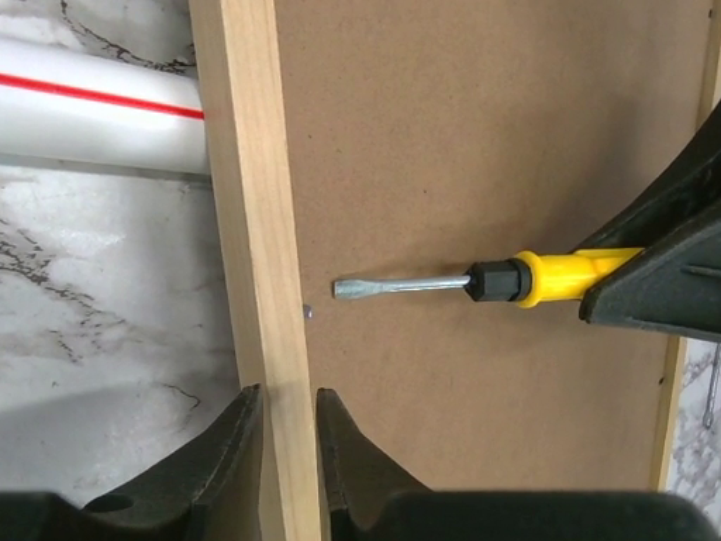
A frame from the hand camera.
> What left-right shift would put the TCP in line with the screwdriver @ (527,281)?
Right 77 millimetres
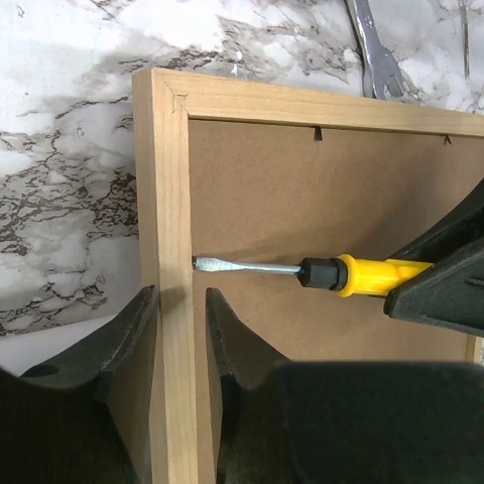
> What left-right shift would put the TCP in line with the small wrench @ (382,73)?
Right 145 millimetres
